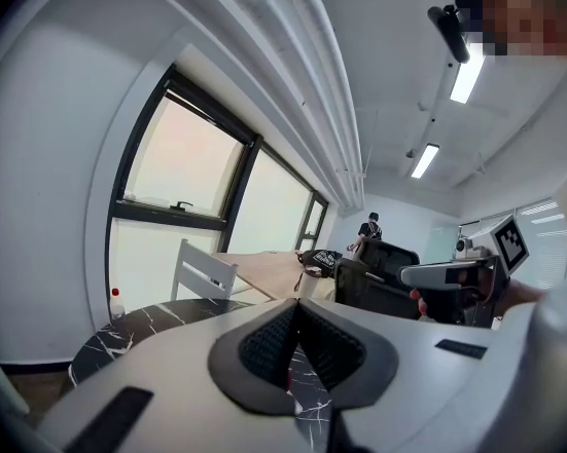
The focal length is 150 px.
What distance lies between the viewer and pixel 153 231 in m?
0.912

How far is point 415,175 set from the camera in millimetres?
2569

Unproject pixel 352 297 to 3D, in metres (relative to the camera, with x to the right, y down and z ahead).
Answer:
(0.375, 0.397, 0.768)

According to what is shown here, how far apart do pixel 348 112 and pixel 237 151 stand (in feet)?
3.233

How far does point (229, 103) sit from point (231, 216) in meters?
0.915

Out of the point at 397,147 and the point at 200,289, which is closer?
the point at 200,289

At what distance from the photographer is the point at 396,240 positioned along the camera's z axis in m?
3.492

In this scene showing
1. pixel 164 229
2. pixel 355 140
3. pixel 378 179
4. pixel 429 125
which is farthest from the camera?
pixel 378 179

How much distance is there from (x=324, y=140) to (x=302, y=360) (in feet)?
5.562

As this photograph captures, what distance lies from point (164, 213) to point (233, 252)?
797 millimetres

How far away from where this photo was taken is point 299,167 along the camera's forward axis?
6.234ft

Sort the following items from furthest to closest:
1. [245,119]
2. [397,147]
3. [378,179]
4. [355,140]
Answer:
[378,179], [397,147], [355,140], [245,119]

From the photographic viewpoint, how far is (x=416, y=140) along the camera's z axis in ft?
6.866

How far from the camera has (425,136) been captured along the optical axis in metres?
1.873

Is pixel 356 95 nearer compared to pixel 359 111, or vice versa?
pixel 356 95

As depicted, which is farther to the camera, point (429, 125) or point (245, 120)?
point (429, 125)

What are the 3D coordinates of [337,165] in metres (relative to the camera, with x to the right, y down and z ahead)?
(0.724, -0.837, 1.963)

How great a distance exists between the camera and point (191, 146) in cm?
98.2

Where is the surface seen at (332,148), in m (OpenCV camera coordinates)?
(0.530, -0.860, 1.534)

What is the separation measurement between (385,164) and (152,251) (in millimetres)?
4727

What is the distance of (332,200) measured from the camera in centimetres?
318.5

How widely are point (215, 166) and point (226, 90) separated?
0.592 metres

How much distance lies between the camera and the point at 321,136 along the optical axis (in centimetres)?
136.0
